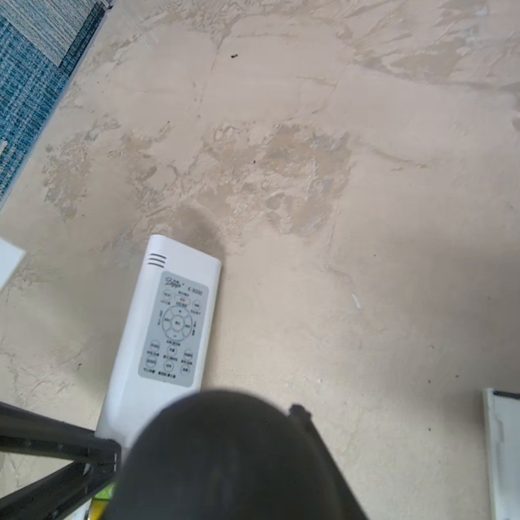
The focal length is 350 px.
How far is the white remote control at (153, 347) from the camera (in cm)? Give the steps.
True size: about 5.4 cm
Opposite edges: (121, 339), (205, 362)
Size in pixels = sqrt((205 - 121)^2 + (362 - 339)^2) = 87 px
Depth = focal length * true size / size in pixels = 350 * 5.4 / 87 = 21.7 cm
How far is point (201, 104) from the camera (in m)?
0.34
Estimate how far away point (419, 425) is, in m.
0.17
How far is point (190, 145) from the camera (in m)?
0.32
